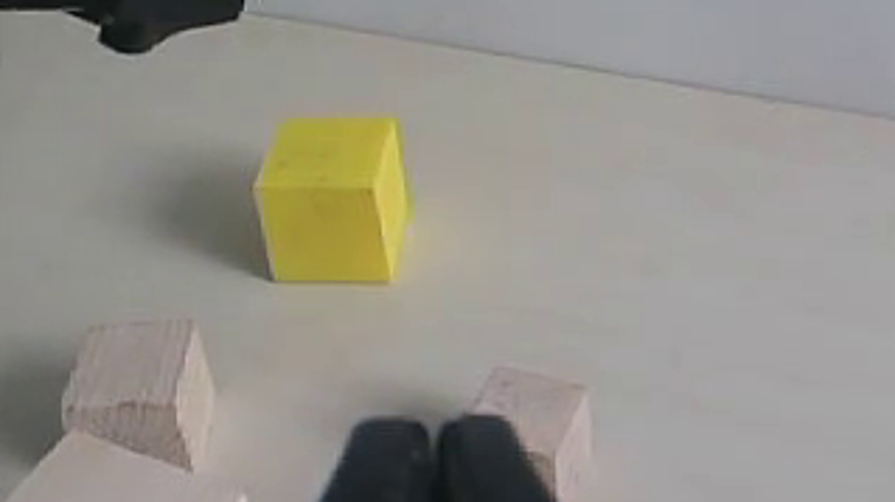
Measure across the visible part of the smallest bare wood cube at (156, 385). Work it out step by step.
Actual size ~ 6.0 cm
Endpoints: (79, 359), (212, 404)
Apparent size = sqrt((212 - 79)**2 + (404 - 359)**2) = 140 px
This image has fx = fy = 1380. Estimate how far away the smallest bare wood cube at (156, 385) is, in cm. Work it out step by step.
Depth = focal length * actual size / apparent size = 1380 * 6.0 / 140 = 59.1 cm
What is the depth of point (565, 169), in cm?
72.6
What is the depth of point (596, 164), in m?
0.727
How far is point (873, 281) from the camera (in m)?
0.635
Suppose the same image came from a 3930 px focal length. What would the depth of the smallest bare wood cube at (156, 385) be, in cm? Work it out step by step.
Depth = focal length * actual size / apparent size = 3930 * 6.0 / 140 = 168.4 cm
